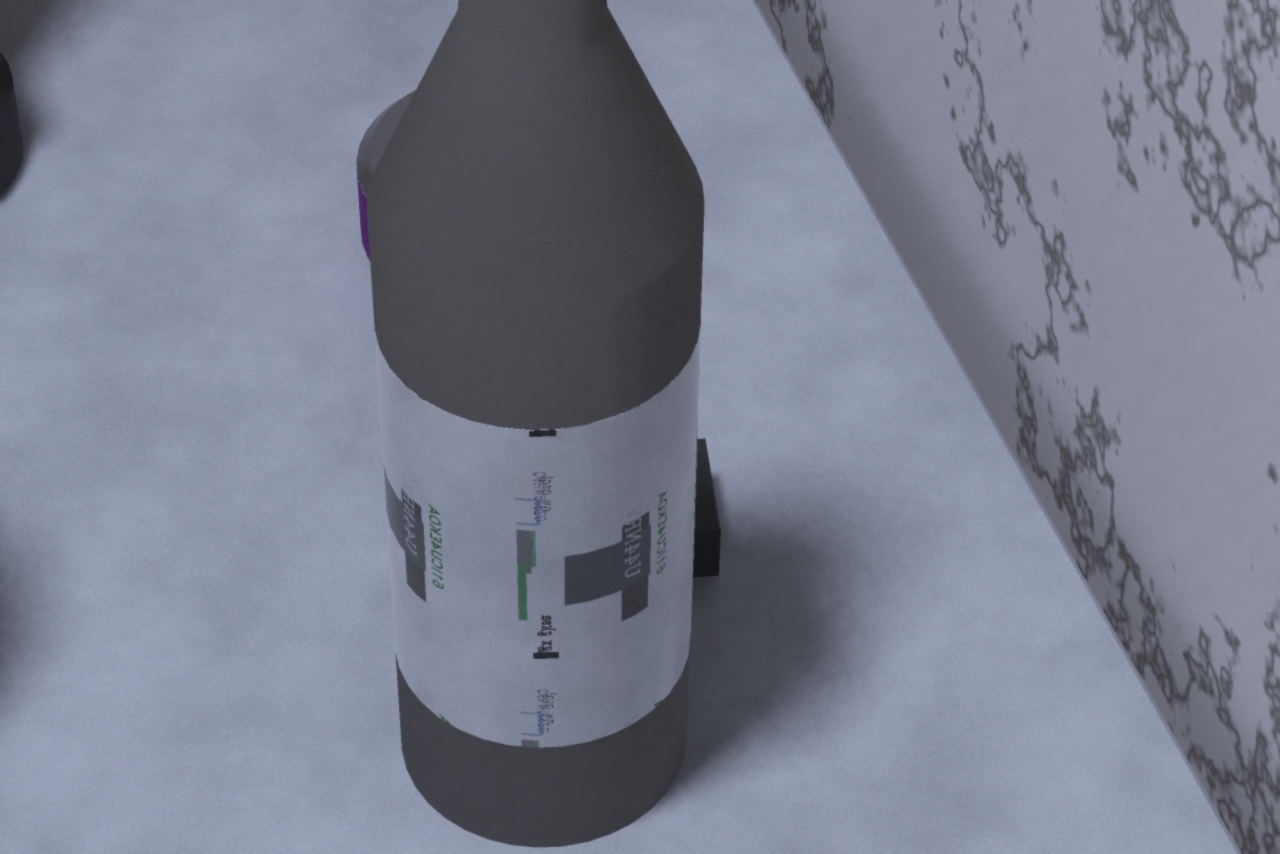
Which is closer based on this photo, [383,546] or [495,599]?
[495,599]

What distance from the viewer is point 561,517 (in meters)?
0.723

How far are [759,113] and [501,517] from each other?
0.334 meters

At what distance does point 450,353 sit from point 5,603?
0.749 ft

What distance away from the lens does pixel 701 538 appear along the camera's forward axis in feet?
2.838

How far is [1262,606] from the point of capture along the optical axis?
0.804 metres

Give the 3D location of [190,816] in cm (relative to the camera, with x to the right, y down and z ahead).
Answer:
(-11.7, 10.1, 81.4)

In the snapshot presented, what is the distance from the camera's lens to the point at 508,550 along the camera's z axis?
2.398 feet

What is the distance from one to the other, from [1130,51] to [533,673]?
0.225m

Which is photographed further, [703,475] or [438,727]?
[703,475]

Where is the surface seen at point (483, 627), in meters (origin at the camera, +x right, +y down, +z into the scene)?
(-0.038, 0.048, 0.752)

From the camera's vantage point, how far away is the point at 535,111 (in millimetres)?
662

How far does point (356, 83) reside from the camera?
1035mm

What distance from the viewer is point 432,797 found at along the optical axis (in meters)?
0.814

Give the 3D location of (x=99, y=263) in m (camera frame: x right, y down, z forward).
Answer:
(-0.167, -0.051, 0.969)

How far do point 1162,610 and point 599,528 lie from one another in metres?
0.211

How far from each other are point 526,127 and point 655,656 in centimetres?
16.7

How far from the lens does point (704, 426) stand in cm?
92.0

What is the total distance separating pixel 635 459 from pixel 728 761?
0.138 metres

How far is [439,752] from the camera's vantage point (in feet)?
2.614
